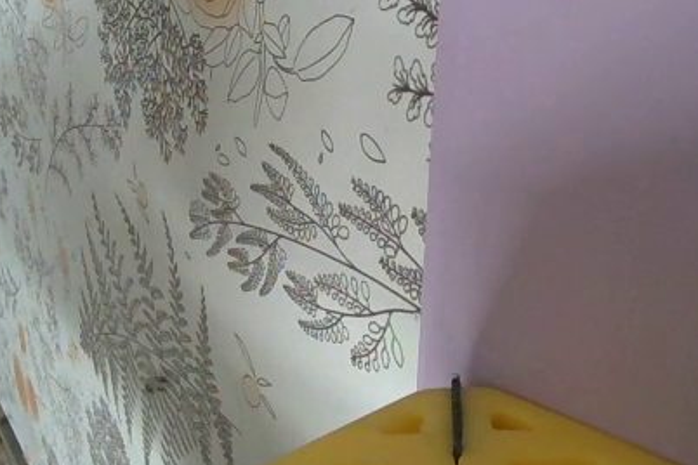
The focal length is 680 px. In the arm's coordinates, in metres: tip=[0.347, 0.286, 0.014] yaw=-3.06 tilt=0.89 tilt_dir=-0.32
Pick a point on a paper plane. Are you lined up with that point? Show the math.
Paper plane: pixel (636, 96)
Going straight down, the gripper lands at: (482, 411)
Error right in the image ~ 0.025 m
Error up in the image ~ 0.044 m
Image right, in the arm's axes = (cos(yaw), sin(yaw)) = (cos(-3.06), sin(-3.06)) = (-0.997, -0.082)
Image up, in the arm's axes = (-sin(yaw), cos(yaw)) = (0.082, -0.997)
Move = error right * image right + error up * image up = 0.025 * (-0.997, -0.082) + 0.044 * (0.082, -0.997) = (-0.021, -0.046) m
Target = tip + move = (0.347, 0.286) + (-0.021, -0.046) = (0.326, 0.240) m
Distance to move = sqrt((-0.021)**2 + (-0.046)**2) = 0.051 m
Lined up (within 0.02 m)? 0.051 >= 0.02, so no
